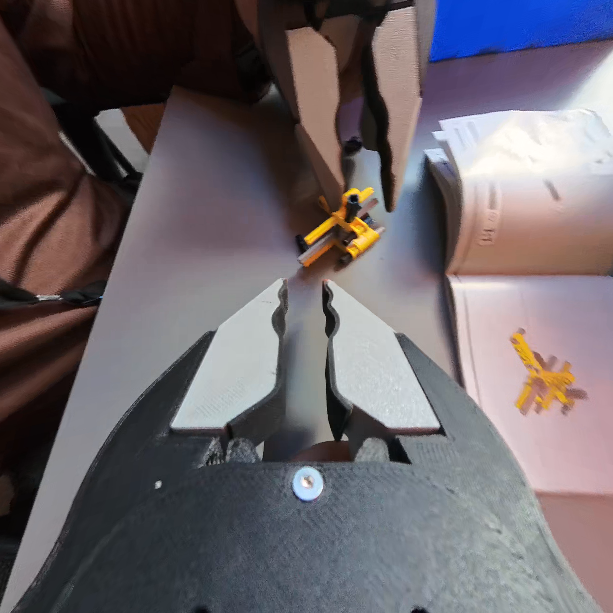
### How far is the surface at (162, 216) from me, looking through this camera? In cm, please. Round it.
Looking through the camera, the surface at (162, 216) is about 20 centimetres away.

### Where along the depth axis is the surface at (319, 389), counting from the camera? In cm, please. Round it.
In this image, the depth of the surface at (319, 389) is roughly 15 centimetres.

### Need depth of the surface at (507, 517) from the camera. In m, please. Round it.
In camera coordinates, the surface at (507, 517) has a depth of 0.05 metres.

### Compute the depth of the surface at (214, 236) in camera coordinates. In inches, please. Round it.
In camera coordinates, the surface at (214, 236) has a depth of 8 inches.

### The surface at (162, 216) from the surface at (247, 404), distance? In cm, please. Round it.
Between the surface at (162, 216) and the surface at (247, 404), the distance is 19 centimetres.

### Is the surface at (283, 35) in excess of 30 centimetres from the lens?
No

